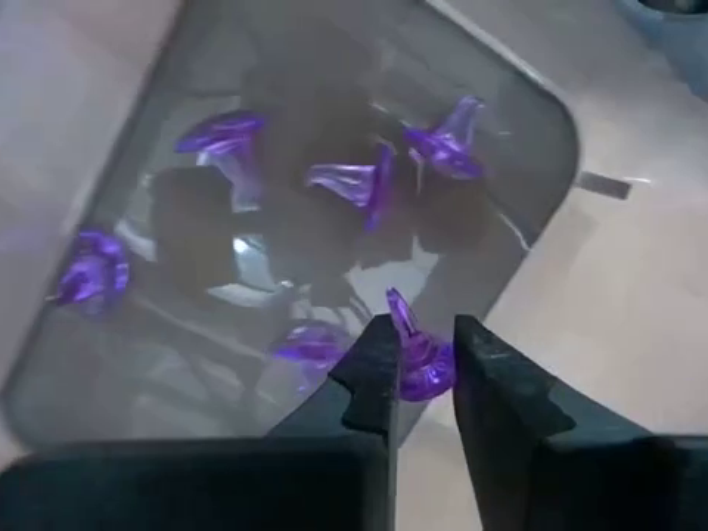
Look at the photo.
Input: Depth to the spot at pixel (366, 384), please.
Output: 72mm
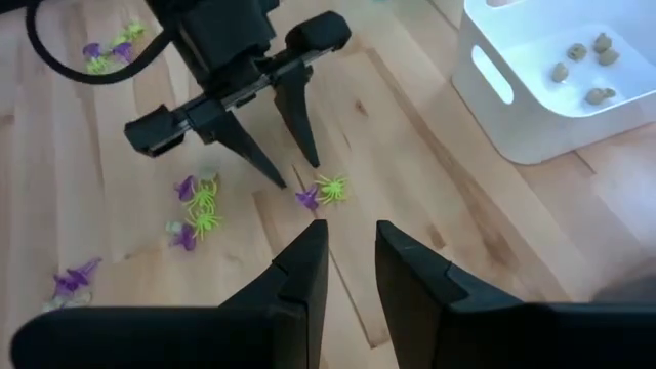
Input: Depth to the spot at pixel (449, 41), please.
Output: 354mm
